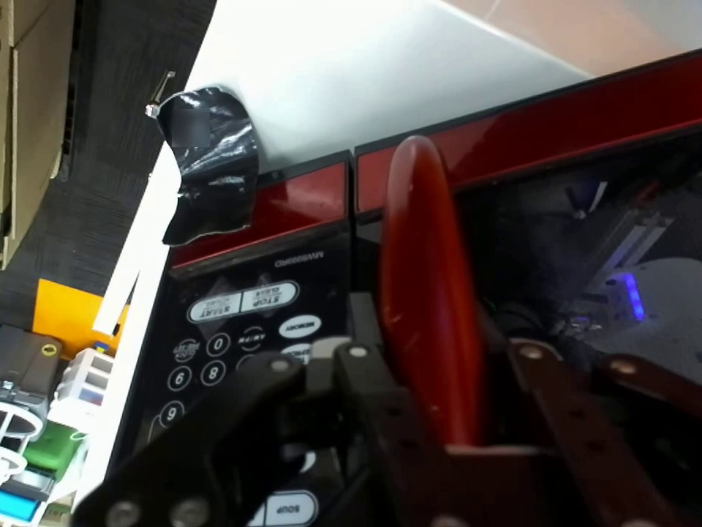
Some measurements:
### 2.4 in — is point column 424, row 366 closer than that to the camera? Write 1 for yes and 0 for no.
0

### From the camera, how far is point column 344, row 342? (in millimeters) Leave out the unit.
131

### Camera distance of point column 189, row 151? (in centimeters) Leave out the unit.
27.1

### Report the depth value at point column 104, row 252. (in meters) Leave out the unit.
1.754

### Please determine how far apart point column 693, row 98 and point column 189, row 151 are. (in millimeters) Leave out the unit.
215

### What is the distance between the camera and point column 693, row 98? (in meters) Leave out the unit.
0.189

